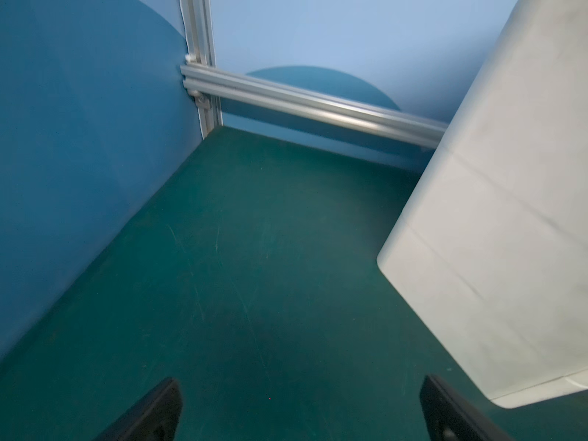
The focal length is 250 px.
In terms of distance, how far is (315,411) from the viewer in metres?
0.195

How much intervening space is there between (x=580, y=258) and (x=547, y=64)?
0.343 ft

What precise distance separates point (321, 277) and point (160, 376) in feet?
0.566

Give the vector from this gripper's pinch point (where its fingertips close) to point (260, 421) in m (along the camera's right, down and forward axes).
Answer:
(-0.029, 0.094, 0.096)

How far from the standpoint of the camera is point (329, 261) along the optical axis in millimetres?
295

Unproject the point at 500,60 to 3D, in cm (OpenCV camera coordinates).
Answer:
(12.6, -9.1, 15.1)

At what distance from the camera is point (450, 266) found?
0.691 feet

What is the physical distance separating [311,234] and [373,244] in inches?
3.25

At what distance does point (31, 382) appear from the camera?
196 millimetres

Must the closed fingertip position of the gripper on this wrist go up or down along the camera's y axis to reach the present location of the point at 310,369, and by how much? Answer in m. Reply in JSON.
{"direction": "down", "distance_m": 0.070}

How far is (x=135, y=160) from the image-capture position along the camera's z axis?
0.349 metres

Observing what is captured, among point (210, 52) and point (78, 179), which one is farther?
point (210, 52)

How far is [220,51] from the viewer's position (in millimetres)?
442

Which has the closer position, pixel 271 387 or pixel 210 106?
pixel 271 387

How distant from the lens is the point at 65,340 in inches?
8.55

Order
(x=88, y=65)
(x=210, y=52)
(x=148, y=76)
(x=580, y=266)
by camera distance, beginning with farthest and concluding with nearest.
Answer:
(x=210, y=52), (x=148, y=76), (x=88, y=65), (x=580, y=266)

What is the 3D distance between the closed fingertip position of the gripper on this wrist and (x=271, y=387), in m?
0.138

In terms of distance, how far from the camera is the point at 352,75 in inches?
16.57

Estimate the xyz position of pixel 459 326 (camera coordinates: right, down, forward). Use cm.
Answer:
(15.2, 9.1, 21.5)

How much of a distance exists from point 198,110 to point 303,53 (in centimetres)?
21.0

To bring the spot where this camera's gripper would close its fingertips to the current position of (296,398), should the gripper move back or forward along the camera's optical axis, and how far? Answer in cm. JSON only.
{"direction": "forward", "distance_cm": 10.7}

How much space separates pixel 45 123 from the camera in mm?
238

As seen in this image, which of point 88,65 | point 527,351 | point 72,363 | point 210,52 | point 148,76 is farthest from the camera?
point 210,52

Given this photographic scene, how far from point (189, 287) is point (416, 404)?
237 mm

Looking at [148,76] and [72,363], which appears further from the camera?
[148,76]

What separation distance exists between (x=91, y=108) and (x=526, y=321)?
437 millimetres

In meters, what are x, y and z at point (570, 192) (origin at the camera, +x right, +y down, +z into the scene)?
(0.158, -0.015, 0.135)
